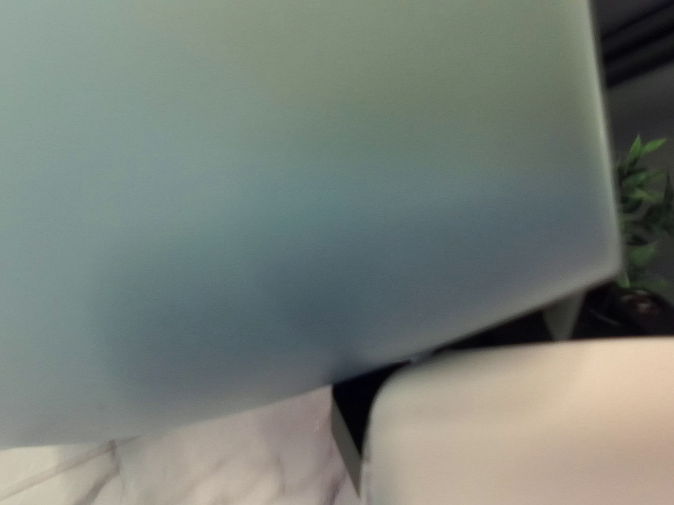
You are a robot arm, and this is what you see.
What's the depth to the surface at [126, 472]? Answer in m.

0.258 m

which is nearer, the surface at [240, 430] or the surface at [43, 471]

the surface at [43, 471]

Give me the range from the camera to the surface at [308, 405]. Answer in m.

0.329 m

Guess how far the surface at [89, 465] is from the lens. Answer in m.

0.248 m

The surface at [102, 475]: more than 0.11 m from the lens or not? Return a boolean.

true

